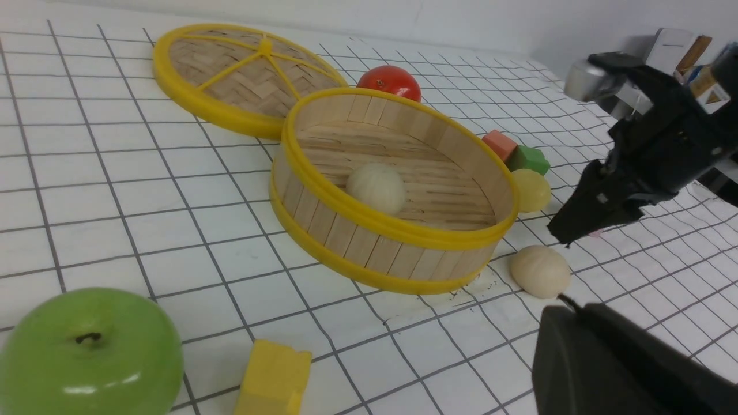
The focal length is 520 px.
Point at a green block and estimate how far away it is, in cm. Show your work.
Position in the image: (528, 160)
Opposite edges: (509, 157), (549, 162)
Apparent size = sqrt((549 - 509)**2 + (162 - 157)**2) = 40 px
Actual size ~ 4.5 cm
Depth = focal length * actual size / apparent size = 520 * 4.5 / 40 = 58.5 cm
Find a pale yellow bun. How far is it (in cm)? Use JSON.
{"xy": [531, 190], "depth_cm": 57.1}
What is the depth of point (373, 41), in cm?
82.1
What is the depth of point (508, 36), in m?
0.974
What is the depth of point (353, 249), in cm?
39.6
